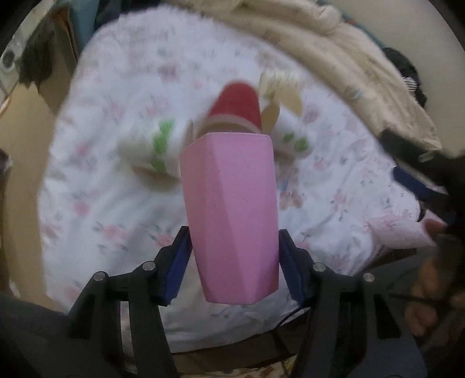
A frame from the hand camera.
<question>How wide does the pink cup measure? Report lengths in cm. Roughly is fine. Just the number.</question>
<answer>5</answer>
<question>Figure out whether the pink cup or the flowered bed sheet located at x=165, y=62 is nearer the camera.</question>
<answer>pink cup</answer>
